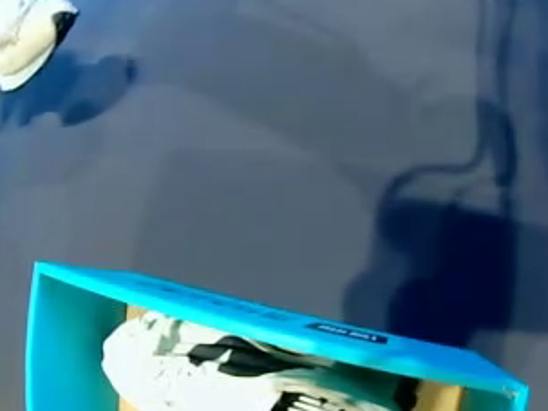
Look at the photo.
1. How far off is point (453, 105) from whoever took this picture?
As far as I can tell, point (453, 105) is 34.6 centimeters from the camera.
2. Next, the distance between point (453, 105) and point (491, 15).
The actual distance between point (453, 105) and point (491, 15) is close to 14.9 centimeters.
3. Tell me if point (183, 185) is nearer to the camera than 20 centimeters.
no
